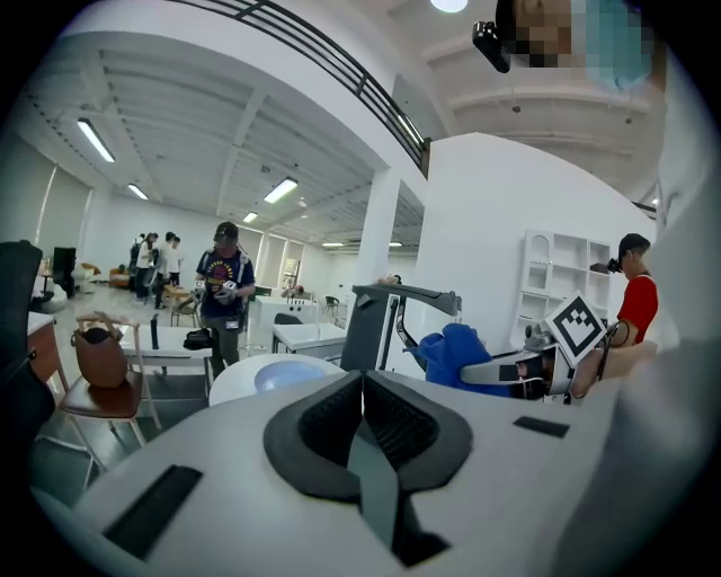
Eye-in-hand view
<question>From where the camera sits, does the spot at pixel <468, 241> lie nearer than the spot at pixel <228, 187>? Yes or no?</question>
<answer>Yes</answer>
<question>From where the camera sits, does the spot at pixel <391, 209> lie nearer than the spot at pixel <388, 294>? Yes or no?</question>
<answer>No</answer>
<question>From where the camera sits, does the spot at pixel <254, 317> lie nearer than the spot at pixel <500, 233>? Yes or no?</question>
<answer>No</answer>
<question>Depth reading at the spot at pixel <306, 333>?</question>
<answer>1.51 metres, roughly.</answer>
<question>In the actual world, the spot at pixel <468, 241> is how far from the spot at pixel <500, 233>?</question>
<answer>I get 0.42 metres.</answer>
